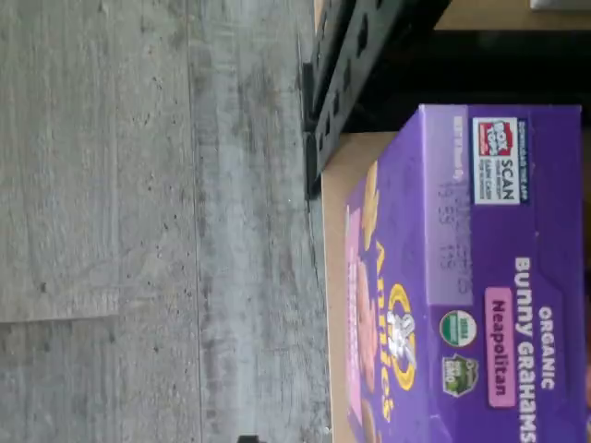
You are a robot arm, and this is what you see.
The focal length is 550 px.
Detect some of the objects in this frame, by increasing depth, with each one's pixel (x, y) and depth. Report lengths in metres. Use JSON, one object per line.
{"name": "purple cracker box", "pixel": [464, 262], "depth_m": 0.154}
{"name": "black metal shelf", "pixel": [369, 71], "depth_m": 0.190}

